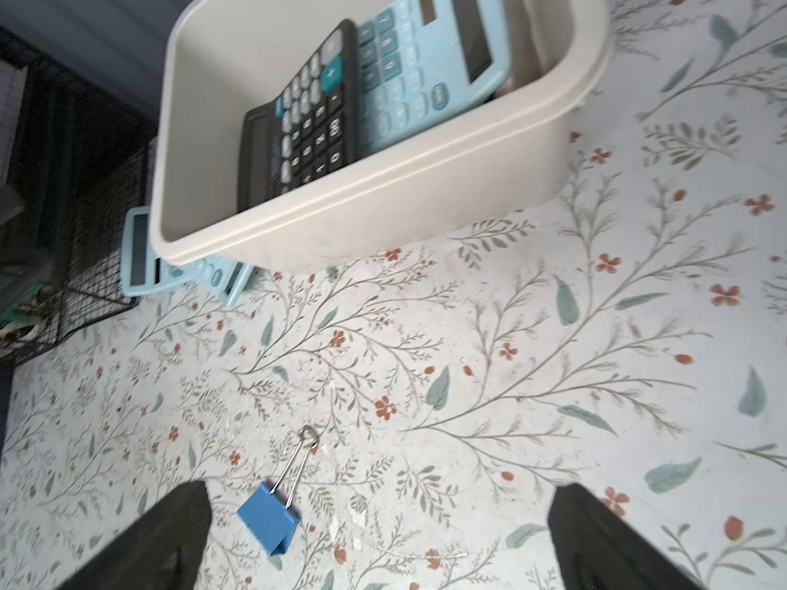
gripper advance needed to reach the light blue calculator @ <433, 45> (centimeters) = 23.7
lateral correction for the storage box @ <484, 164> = right
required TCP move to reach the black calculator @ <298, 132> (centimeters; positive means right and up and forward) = [-6.9, 6.3, 24.7]
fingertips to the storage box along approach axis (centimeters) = 14.0
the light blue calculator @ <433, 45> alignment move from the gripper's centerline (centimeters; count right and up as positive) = [3.3, 11.6]
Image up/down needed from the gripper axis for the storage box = up
